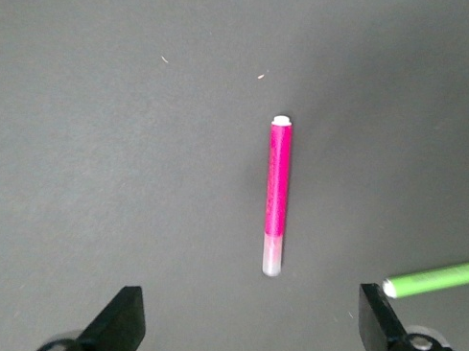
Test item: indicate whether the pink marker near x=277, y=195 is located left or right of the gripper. right
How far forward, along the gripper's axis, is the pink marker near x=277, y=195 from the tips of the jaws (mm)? 146 mm
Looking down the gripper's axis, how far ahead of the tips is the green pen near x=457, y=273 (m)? 0.162 m
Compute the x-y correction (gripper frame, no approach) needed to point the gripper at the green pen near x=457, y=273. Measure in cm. right: 17.1 cm, down: 4.6 cm
